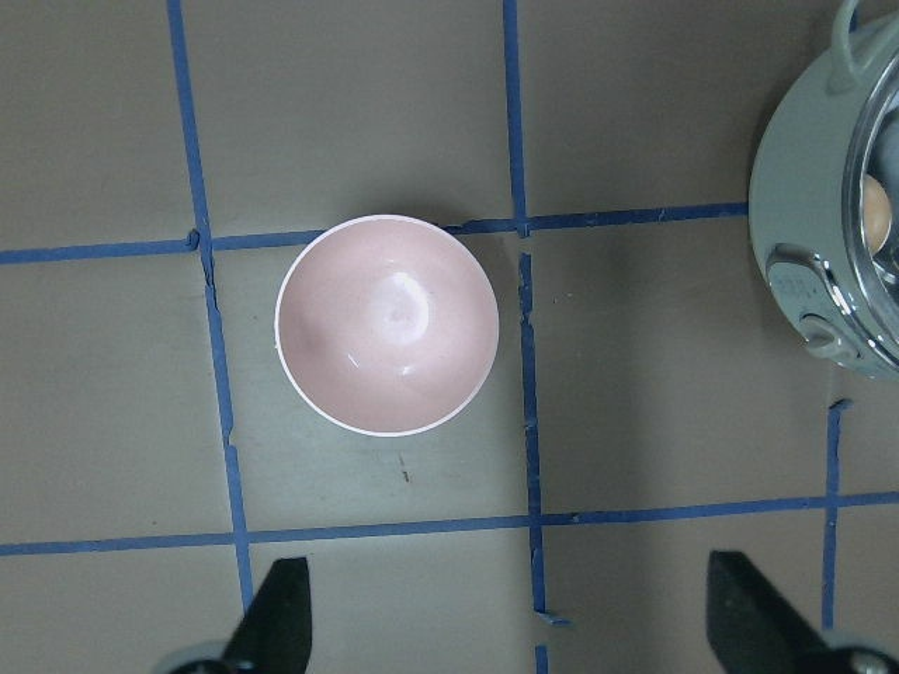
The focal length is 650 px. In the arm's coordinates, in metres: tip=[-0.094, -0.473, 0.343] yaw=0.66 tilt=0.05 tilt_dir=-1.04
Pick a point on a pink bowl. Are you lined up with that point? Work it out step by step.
Pink bowl: pixel (388, 316)
Spot straight below the gripper: (473, 352)
Gap right in the image ≈ -0.063 m
Gap up in the image ≈ 0.023 m
Image right, in the arm's axes = (cos(yaw), sin(yaw)) = (cos(0.66), sin(0.66)) = (0.790, 0.613)
Image up, in the arm's axes = (-sin(yaw), cos(yaw)) = (-0.613, 0.790)
Move = gap right × image right + gap up × image up = -0.063 × (0.790, 0.613) + 0.023 × (-0.613, 0.790) = (-0.064, -0.020) m
Goal = tip + move = (-0.094, -0.473) + (-0.064, -0.020) = (-0.158, -0.493) m
Distance to move = √((-0.064)² + (-0.020)²) = 0.067 m
Lined up (within 0.02 m)? 0.067 ≥ 0.02, so no
